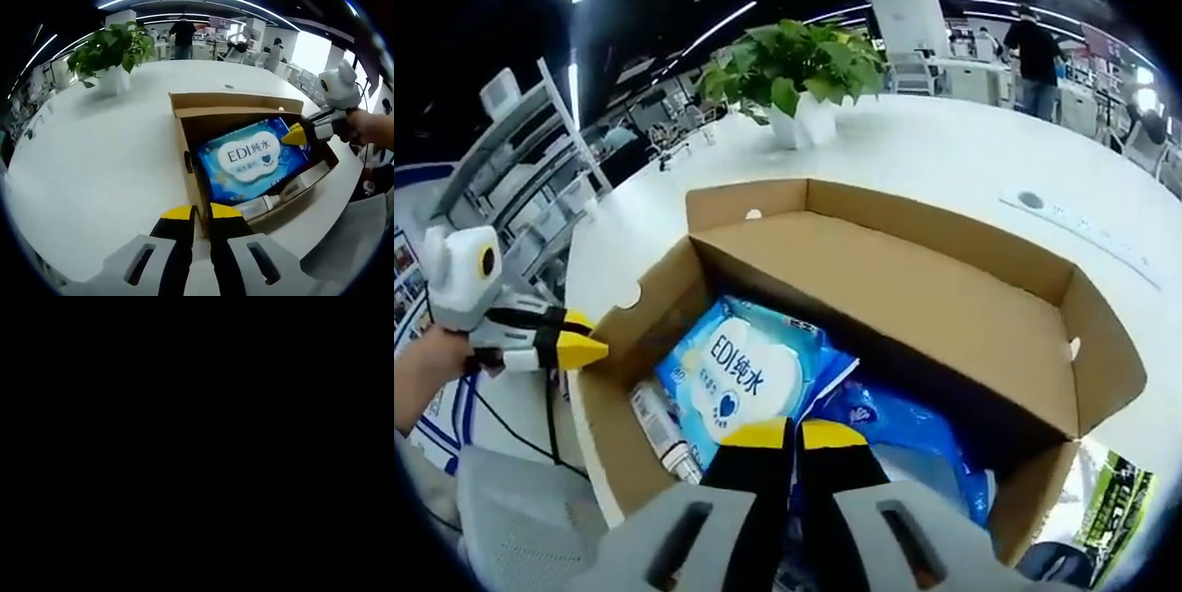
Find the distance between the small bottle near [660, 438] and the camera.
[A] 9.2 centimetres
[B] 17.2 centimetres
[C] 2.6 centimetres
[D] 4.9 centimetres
B

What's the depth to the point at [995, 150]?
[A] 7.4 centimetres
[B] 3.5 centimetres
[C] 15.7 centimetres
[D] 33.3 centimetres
D

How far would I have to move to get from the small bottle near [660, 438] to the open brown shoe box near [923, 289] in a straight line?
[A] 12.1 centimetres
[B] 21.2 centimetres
B

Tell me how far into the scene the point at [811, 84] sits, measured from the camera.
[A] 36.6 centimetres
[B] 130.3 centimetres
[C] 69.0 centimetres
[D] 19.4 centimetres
A

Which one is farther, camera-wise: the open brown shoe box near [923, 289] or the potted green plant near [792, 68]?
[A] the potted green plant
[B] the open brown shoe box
A

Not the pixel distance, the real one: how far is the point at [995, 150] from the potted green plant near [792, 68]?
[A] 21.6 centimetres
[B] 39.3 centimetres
B

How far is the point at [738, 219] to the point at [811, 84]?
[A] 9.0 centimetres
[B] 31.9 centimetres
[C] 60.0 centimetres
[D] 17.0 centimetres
B

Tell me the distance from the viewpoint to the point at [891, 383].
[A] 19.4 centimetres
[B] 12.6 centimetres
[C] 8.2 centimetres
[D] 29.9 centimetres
B

